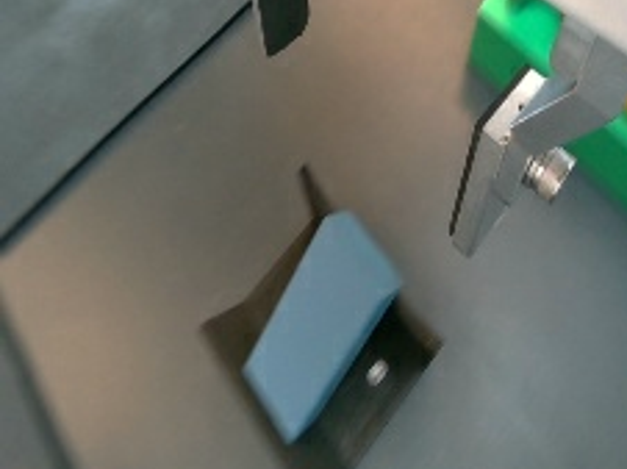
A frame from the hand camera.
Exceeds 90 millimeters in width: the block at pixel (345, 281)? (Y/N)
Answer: N
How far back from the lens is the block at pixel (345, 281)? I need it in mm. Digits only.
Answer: 246
